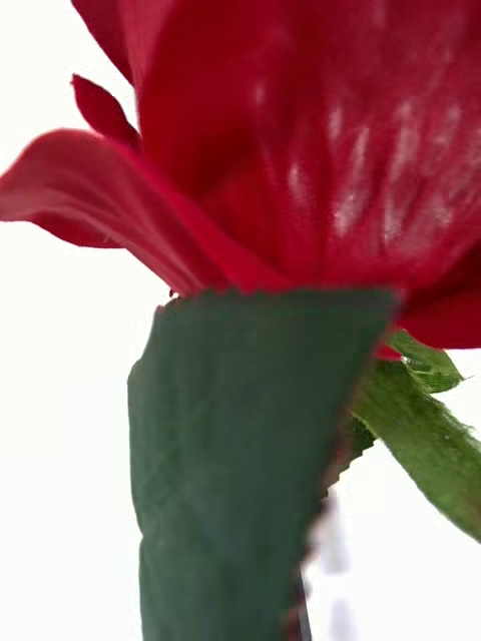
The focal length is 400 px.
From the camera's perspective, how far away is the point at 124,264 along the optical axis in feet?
0.88

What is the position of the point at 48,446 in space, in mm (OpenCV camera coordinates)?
(-130, 87, 272)

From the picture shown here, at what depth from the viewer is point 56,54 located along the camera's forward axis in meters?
0.25

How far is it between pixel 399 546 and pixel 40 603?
0.905 feet

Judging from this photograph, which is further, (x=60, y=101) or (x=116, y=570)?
(x=116, y=570)

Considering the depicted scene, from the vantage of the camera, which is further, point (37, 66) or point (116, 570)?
point (116, 570)

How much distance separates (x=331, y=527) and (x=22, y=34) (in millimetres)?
404

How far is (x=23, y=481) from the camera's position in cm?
27.2

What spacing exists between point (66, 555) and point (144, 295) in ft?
0.64

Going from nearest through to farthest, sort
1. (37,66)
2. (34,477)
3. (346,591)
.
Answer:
(37,66) → (34,477) → (346,591)

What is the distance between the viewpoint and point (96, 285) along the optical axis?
266 mm

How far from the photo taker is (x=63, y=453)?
27.4 cm

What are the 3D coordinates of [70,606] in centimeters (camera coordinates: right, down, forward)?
(-12.1, 20.9, 28.5)

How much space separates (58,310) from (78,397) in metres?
0.06

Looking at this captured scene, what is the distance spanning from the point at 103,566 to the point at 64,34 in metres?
0.36

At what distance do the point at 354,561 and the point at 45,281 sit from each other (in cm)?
31.5

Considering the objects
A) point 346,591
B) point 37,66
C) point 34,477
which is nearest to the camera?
point 37,66

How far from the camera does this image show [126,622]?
0.29 metres

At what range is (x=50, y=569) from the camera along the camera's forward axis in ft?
0.92

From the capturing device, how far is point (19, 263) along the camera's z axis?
0.844ft

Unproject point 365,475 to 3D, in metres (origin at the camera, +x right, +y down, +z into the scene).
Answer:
(0.100, 0.119, 0.303)

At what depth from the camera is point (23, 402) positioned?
26.6cm

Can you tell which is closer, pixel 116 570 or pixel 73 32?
pixel 73 32
